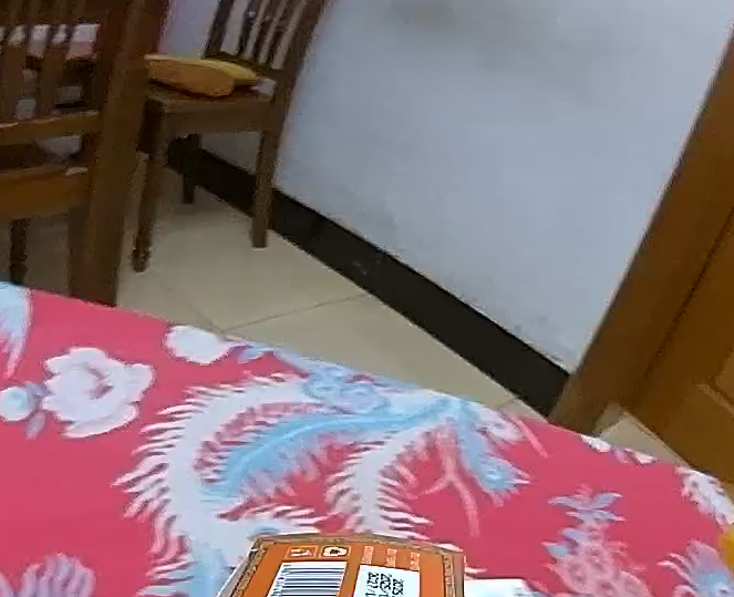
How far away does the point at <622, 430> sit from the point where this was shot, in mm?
That's 1574 millimetres.
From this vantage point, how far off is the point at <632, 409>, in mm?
I'd say 1632 millimetres.
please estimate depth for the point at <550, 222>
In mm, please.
I'd say 1472 millimetres.
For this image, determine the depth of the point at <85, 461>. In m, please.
Depth: 0.287 metres.
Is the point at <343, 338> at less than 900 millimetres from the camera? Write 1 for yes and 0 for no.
0
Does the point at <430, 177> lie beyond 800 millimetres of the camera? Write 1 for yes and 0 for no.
1
